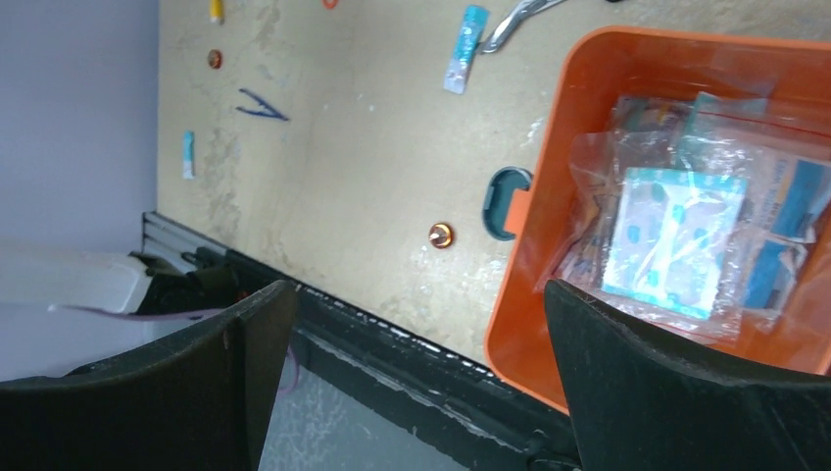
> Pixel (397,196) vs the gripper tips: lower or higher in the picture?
Higher.
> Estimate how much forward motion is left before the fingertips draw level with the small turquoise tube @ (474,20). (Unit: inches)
~12.5 inches.
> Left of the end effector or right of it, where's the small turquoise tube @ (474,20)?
Right.
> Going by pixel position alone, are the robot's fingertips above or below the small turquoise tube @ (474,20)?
Below.
